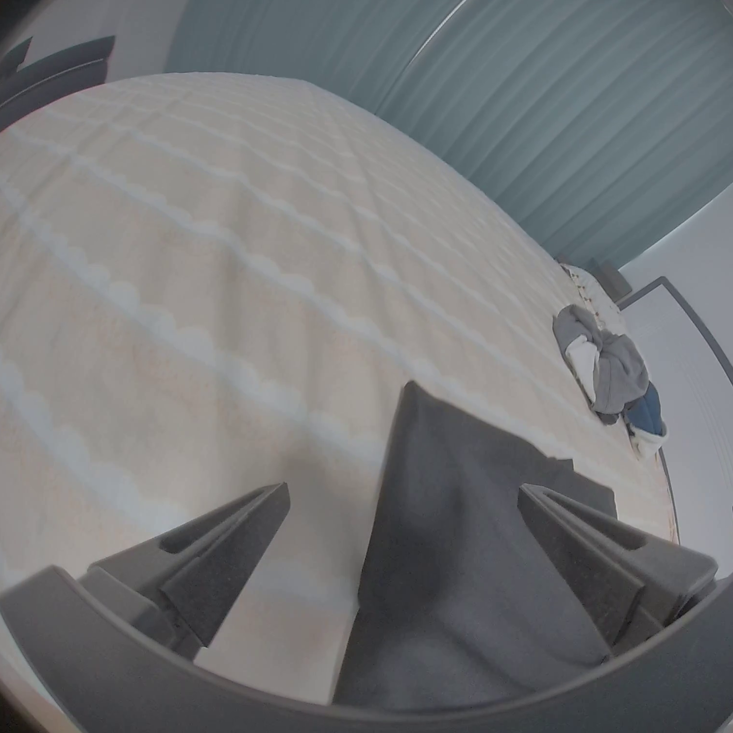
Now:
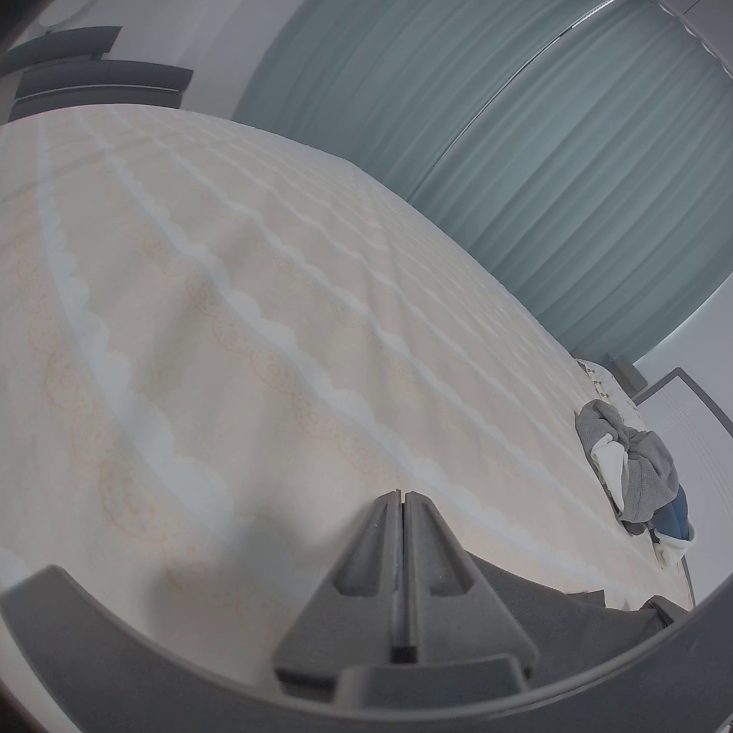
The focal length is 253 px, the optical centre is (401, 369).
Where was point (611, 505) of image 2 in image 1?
[584, 396]
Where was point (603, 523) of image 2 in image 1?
[575, 411]
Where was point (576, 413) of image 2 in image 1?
[554, 316]
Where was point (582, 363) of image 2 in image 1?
[566, 268]
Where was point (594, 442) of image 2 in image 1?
[569, 342]
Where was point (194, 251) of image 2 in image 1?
[206, 228]
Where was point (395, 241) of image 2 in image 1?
[370, 168]
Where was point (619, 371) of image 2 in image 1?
[604, 276]
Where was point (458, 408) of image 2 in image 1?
[444, 319]
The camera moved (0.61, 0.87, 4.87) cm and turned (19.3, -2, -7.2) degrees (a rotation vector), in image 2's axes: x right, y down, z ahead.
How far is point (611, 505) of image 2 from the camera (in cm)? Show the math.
Same point in image 1: (584, 396)
Lens distortion: too large to triangulate
Depth ≈ 28.2 cm
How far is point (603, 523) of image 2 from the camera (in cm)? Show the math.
Same point in image 1: (575, 411)
Lens distortion: too large to triangulate
Depth ≈ 22.9 cm
